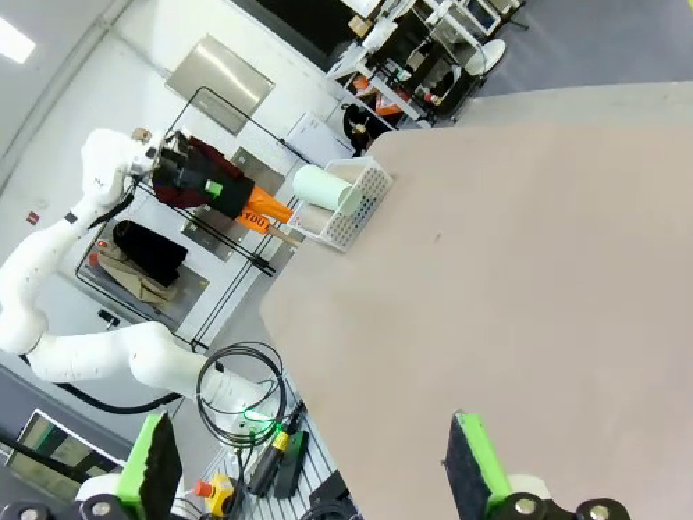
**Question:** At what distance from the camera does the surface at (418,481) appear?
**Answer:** Approximately 53.0 centimeters

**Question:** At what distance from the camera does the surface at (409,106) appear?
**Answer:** Approximately 329.8 centimeters

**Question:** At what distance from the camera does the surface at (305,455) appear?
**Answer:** Approximately 100.7 centimeters

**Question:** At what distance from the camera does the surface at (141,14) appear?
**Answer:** Approximately 387.1 centimeters

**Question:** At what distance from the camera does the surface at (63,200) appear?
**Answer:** Approximately 397.1 centimeters

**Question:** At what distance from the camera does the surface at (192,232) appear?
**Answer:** Approximately 426.3 centimeters

